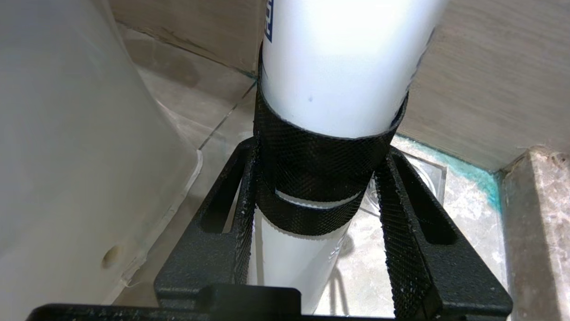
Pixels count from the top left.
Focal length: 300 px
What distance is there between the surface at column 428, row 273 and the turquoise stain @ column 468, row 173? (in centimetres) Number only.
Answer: 34.0
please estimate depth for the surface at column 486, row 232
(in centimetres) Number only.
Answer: 30.7
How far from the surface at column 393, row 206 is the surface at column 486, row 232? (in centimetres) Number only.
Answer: 28.2
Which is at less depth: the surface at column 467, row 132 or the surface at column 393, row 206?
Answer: surface at column 393, row 206
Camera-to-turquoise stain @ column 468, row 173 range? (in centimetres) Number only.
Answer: 35.4
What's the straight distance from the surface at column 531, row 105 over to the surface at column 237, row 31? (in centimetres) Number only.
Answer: 33.8
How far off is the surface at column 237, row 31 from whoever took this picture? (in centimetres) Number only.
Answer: 39.2
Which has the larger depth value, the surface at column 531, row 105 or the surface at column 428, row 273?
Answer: surface at column 531, row 105
